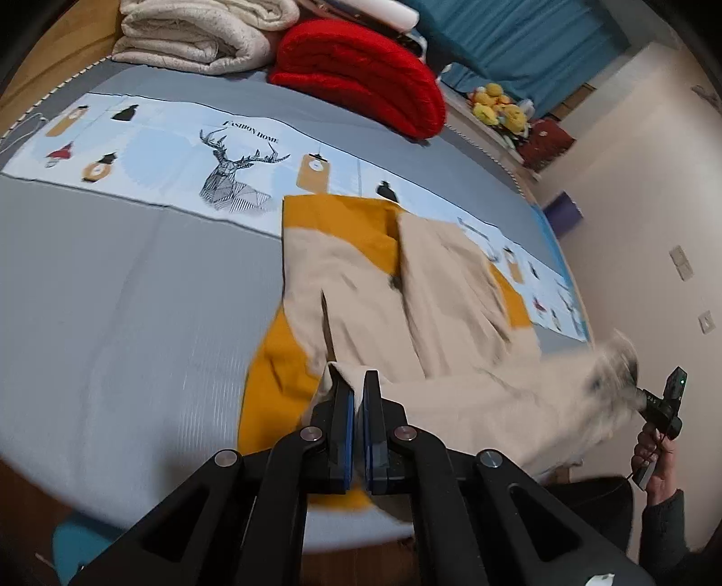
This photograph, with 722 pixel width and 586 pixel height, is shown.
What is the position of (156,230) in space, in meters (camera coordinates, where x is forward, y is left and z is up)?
(0.281, 0.263, 0.097)

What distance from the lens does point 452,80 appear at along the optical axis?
4.628ft

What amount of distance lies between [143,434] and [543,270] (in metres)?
1.22

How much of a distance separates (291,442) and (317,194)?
422 mm

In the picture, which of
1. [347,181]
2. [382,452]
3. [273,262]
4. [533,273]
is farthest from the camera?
[533,273]

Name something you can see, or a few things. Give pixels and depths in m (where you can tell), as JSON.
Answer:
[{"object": "cream folded blanket", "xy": [198, 35]}, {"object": "light blue printed strip", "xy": [180, 153], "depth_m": 0.343}, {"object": "red folded blanket", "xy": [361, 76], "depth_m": 0.587}, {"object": "grey bed sheet", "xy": [113, 293]}]

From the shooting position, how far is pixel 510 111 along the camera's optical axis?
1.11 m

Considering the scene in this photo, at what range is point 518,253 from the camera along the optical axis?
2.730ft

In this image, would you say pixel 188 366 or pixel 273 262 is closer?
pixel 188 366

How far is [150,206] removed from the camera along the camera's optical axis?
28.5cm

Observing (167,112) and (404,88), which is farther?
(404,88)

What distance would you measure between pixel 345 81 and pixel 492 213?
0.65 m

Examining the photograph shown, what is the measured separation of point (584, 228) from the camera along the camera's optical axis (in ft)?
4.13

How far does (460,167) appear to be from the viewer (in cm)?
92.8

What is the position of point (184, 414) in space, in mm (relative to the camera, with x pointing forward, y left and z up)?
(223, 176, -109)

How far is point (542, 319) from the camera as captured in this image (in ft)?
2.38

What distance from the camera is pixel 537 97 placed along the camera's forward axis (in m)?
1.36

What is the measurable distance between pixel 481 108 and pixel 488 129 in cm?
12.4
